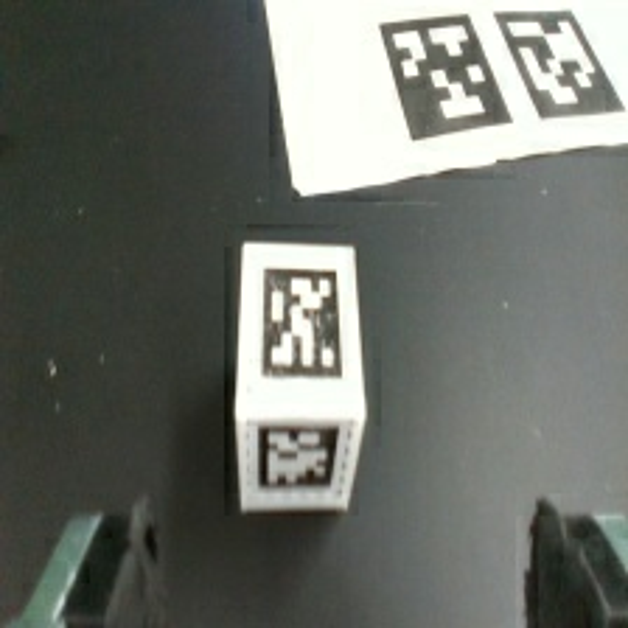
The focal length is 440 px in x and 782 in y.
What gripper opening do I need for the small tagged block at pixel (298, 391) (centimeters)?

3.0 centimeters.

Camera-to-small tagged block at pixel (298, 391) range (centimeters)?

10.5 centimeters.

